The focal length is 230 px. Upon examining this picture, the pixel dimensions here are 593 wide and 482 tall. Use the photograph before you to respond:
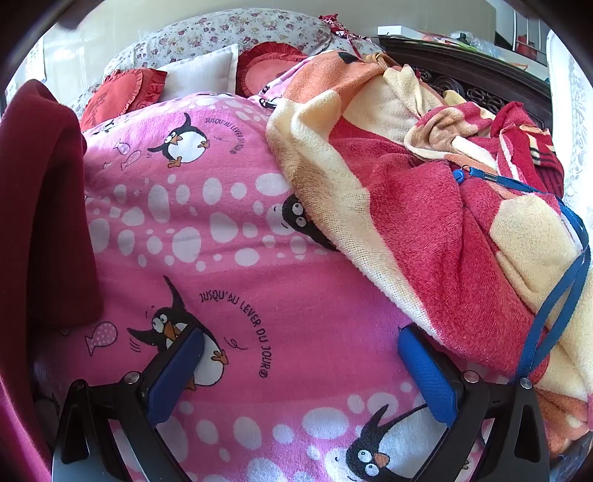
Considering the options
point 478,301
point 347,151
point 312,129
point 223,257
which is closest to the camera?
point 478,301

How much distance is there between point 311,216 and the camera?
0.11 metres

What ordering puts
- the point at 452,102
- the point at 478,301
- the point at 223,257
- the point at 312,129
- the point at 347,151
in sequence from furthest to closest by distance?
the point at 452,102
the point at 347,151
the point at 312,129
the point at 223,257
the point at 478,301

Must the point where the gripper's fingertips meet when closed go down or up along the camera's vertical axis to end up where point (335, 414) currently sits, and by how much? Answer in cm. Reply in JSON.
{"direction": "down", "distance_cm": 2.9}

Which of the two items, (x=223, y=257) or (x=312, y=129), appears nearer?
(x=223, y=257)

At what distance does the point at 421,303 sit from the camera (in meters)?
0.08

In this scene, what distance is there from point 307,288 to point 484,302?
0.09 meters

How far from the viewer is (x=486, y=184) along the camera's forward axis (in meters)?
0.11

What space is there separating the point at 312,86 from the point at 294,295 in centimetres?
22.6

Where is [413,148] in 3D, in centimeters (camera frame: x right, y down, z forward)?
(11.8, -11.8, 19.1)

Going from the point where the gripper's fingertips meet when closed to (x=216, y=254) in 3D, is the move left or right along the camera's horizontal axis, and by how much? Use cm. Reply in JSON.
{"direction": "left", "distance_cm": 4.4}

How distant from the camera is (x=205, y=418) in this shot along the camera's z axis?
7.8 cm

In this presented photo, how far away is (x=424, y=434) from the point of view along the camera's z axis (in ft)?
0.23

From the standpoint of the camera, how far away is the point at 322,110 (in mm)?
171

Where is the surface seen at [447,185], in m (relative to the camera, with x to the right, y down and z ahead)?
(0.092, -0.048, 0.113)

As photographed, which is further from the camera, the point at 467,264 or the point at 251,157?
the point at 251,157

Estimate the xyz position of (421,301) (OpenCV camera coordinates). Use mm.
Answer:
(47, 14, 77)

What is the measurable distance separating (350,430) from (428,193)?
130 millimetres

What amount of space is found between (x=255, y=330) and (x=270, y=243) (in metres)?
0.05

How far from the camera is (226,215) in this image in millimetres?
120

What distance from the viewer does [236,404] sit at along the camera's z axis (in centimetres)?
8.4

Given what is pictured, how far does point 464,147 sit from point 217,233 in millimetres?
216

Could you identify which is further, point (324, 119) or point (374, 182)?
point (324, 119)

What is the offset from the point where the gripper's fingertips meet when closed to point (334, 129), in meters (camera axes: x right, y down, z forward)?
(0.034, -0.168, 0.066)

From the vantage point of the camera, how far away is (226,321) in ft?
0.33

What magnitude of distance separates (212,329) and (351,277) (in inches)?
2.86

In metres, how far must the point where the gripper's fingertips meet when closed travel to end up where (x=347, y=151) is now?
0.15
